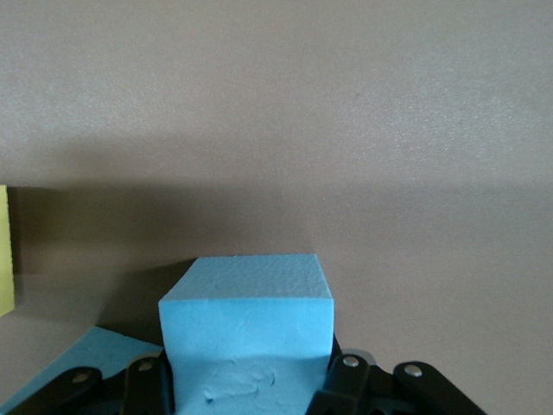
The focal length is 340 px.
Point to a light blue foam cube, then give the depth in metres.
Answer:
[247, 333], 0.107 metres

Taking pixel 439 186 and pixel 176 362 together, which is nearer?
pixel 176 362

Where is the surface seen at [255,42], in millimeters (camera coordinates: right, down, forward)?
(-11, -77, 155)

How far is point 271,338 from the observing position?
4.22 inches

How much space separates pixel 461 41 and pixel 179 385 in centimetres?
18.7

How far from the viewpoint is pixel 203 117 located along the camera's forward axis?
0.159 m

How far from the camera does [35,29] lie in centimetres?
15.5

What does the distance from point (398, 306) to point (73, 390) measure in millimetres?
143

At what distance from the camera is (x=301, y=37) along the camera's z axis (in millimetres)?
155

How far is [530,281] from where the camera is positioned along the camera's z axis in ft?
0.559

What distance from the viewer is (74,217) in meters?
0.166

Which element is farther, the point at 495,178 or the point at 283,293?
the point at 495,178

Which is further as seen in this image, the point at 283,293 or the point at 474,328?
the point at 474,328

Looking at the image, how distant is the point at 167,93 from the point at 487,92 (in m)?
0.153

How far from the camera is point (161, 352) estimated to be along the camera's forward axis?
0.404 ft

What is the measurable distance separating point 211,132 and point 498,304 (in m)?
0.170

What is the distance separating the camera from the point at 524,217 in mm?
166

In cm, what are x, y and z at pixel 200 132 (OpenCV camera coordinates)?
(-3.7, -3.6, 16.0)
